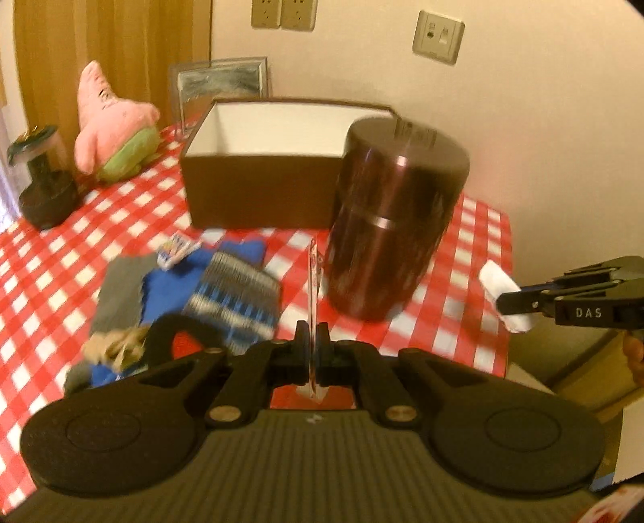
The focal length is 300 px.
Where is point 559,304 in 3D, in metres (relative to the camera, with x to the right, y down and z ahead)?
(0.167, 0.034, 0.153)

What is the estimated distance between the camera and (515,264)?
582mm

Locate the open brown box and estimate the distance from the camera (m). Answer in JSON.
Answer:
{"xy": [262, 169], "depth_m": 0.342}

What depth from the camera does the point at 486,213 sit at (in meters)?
0.514

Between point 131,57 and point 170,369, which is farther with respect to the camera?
point 131,57

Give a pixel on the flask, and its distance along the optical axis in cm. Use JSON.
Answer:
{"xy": [395, 217], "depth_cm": 22.6}

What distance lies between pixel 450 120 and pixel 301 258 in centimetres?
39.8

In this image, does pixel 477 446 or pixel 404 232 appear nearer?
pixel 477 446

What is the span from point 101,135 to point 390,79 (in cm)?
54.5

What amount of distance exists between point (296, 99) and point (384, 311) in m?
0.417

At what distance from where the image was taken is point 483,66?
0.396m

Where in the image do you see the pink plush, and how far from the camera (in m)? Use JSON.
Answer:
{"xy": [115, 133], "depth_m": 0.401}

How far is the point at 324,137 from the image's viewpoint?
0.568 m

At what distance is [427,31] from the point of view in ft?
1.324

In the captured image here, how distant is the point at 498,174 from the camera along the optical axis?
0.502 metres

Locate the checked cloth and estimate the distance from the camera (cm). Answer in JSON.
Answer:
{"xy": [463, 290], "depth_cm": 37.0}

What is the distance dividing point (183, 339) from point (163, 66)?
655 mm

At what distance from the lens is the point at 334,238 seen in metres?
0.290

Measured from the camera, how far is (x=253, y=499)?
3.5 cm

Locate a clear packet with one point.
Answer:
(313, 282)

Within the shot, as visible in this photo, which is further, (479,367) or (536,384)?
(536,384)

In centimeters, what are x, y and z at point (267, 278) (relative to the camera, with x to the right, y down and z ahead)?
(-5.2, 2.5, 32.2)
